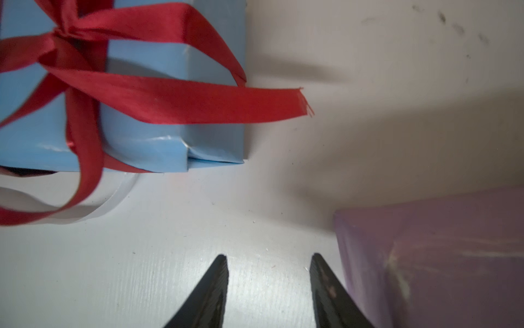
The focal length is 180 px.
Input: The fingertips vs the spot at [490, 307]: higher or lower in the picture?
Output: higher
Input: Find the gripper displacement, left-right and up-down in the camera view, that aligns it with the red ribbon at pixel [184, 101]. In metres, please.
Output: 0.038 metres left, 0.073 metres up
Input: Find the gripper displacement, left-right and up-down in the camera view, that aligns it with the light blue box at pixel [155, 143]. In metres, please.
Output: 0.054 metres left, 0.055 metres up
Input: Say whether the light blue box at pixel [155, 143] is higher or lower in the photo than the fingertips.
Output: higher
